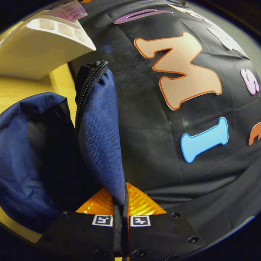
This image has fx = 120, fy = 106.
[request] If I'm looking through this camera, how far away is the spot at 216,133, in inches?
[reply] The depth is 18.6 inches.
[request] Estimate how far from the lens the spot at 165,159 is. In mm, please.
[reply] The spot at 165,159 sits about 521 millimetres away.
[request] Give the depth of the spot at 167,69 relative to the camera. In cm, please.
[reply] 40.7 centimetres.
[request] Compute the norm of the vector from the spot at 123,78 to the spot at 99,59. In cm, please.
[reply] 17.0 centimetres or so.
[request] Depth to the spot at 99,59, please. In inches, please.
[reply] Depth: 17.0 inches.
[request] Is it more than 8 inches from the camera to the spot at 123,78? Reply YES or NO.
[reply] YES
